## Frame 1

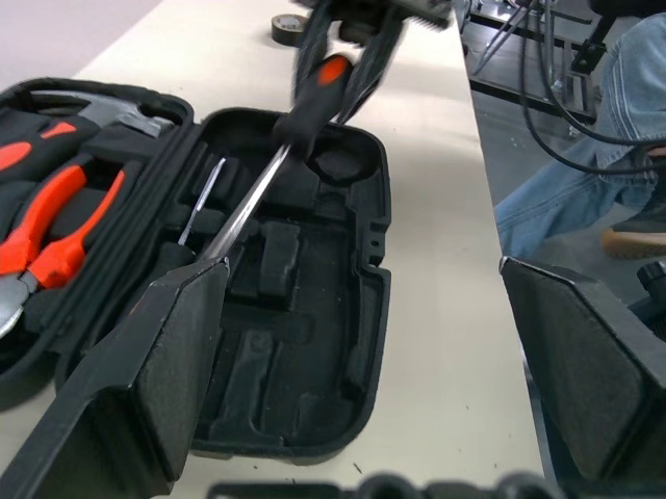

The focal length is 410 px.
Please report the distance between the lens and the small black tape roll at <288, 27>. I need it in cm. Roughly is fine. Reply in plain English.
Roughly 47 cm from the viewpoint.
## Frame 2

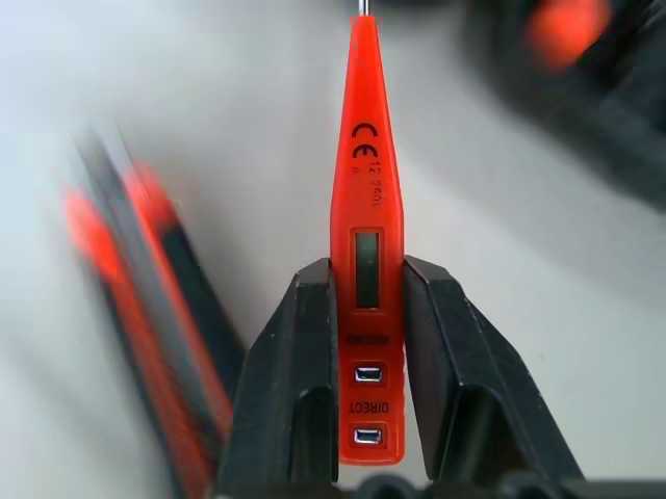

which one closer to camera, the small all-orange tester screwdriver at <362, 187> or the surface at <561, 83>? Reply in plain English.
I'd say the small all-orange tester screwdriver at <362, 187>.
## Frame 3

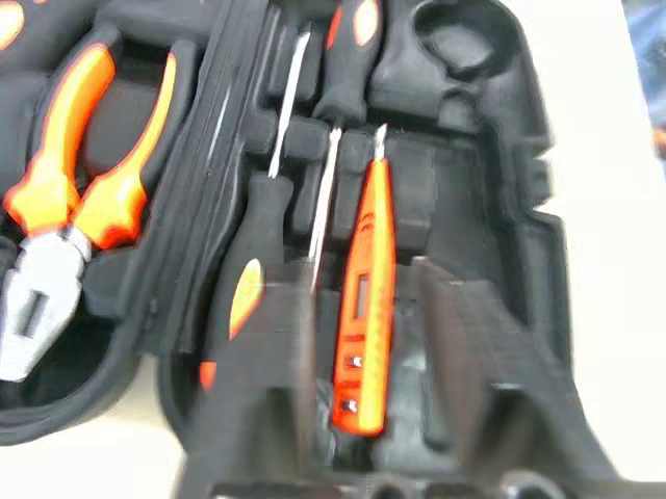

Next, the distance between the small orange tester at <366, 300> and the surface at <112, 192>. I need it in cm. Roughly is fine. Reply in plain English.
roughly 10 cm
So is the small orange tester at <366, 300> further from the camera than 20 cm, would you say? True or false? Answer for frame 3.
False
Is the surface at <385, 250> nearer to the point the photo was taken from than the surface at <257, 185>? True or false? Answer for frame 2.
True
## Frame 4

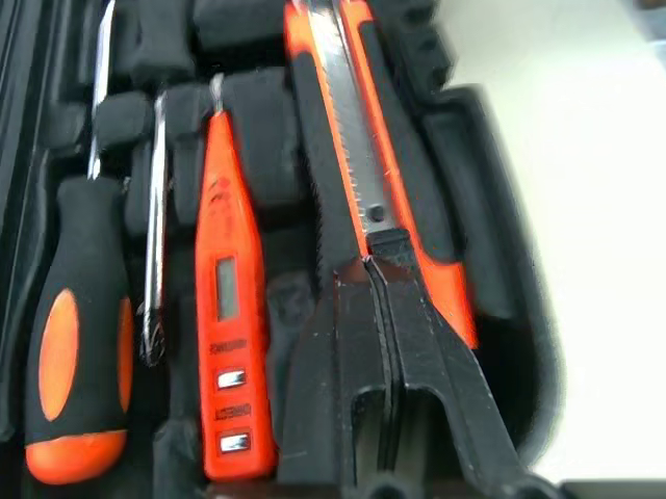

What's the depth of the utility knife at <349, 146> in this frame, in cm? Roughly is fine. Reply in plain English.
About 12 cm from the camera.
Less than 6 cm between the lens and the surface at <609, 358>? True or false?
False
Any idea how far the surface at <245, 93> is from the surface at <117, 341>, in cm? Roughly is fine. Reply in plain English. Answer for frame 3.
roughly 11 cm
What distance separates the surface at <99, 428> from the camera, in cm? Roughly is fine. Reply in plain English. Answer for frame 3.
The camera is 13 cm from the surface at <99, 428>.
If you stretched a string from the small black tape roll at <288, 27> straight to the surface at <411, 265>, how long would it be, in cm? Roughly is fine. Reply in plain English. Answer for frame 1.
That's roughly 34 cm.
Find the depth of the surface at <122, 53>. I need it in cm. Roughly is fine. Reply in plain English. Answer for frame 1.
Roughly 40 cm.
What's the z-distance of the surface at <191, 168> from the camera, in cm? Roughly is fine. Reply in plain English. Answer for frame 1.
Estimated at 28 cm.
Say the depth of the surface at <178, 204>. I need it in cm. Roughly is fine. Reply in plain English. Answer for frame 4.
Somewhere near 12 cm.
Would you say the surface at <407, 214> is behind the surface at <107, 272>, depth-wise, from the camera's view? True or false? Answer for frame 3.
True
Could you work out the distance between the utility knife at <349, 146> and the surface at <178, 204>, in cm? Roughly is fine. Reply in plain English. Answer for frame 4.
Somewhere around 5 cm.
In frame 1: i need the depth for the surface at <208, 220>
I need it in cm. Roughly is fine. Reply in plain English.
It's 24 cm away.
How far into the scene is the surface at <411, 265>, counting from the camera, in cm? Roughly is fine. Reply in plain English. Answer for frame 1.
Maybe 27 cm.
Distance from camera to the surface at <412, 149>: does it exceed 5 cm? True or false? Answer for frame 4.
True
